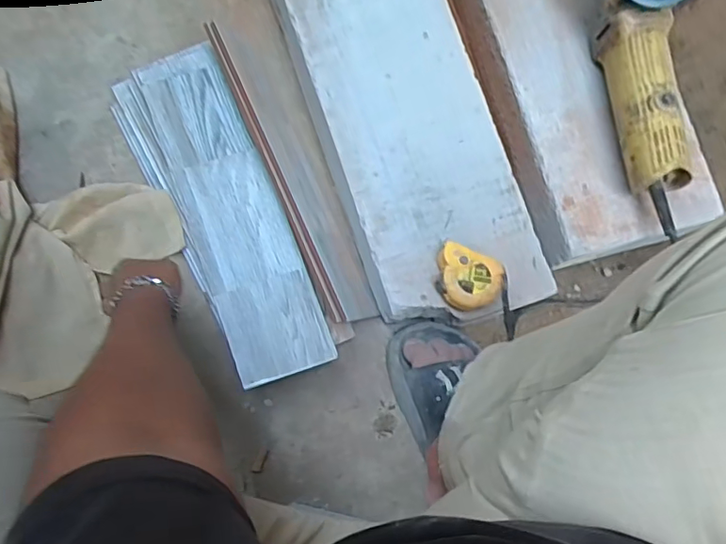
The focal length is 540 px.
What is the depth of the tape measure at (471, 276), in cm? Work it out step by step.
Opposite edges: (462, 244), (462, 311)
Real size ≈ 7.7 cm
Size in pixels = 311 - 244 = 67 px
Depth = focal length * real size / size in pixels = 540 * 7.7 / 67 = 62.1 cm
